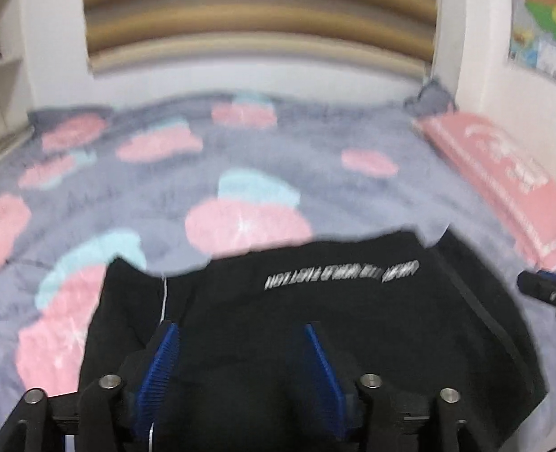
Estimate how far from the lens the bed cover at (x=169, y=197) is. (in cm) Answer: 52.4
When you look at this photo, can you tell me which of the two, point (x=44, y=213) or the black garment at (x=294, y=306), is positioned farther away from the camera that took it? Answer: point (x=44, y=213)
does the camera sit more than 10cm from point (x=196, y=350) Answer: Yes.
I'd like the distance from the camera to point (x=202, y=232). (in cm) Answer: 45.8
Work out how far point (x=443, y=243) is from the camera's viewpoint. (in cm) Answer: 39.6
